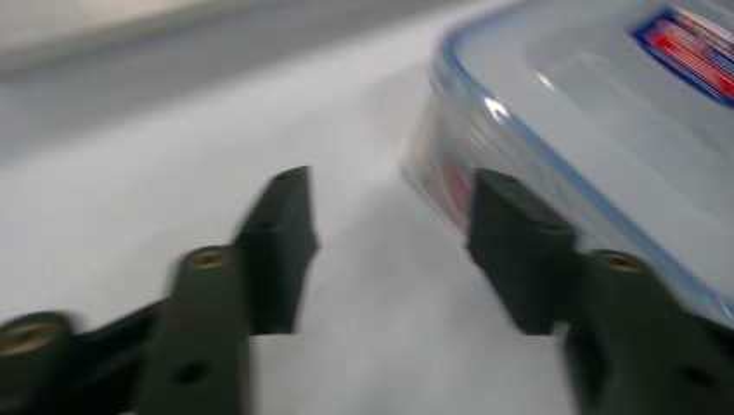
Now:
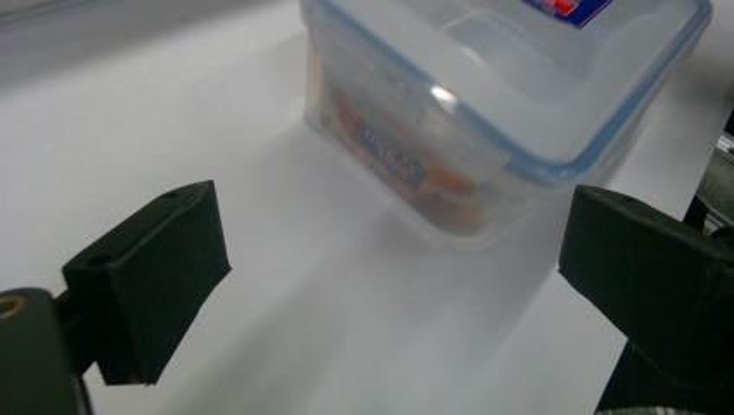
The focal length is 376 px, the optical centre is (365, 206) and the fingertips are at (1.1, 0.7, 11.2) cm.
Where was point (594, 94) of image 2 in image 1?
out of view
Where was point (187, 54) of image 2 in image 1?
[280, 92]
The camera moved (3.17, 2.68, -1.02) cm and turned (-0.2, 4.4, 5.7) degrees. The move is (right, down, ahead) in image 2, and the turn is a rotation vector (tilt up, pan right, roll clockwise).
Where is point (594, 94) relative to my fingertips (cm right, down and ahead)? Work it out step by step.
Match in image 1: out of view, so can't triangulate
Depth ≈ 13.3 cm
Right of the camera = (x − centre x) × depth / focal length = (594 − 365) × 13.3 / 376 = 8.1 cm
Down from the camera = (y − centre y) × depth / focal length = (94 − 206) × 13.3 / 376 = -4.0 cm
From the fingertips = (right, down, depth) − fingertips = (8.1, -4.0, 13.3) − (1.1, 0.7, 11.2) = (7.0, -4.7, 2.1) cm
Is that point where the fingertips would close? no
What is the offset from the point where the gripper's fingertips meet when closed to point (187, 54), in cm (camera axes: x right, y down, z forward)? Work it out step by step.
Match in image 1: (280, 92)
Lens distortion: small
With the camera's turn undone = (280, 92) rotated by (0.2, -4.4, -5.7) degrees = (238, 99)
Parallax in x = 238 − 187 = 51 px
Pixels from centre = 238 − 365 = -127 px
Depth = (focal length × move right − pixels from centre × move ahead) / parallax = (376 × 3.17 − (-127) × (-1.02)) / 51 = (1191.92 − 129.54) / 51 = 1062.38 / 51 = 20.8 cm
Right of the camera = (x − centre x) × depth / focal length = (187 − 365) × 20.8 / 376 = -9.8 cm
Down from the camera = (y − centre y) × depth / focal length = (54 − 206) × 20.8 / 376 = -8.4 cm
From the fingertips = (right, down, depth) − fingertips = (-9.8, -8.4, 20.8) − (1.1, 0.7, 11.2) = (-10.9, -9.1, 9.6) cm
Is that point where the fingertips would close? no
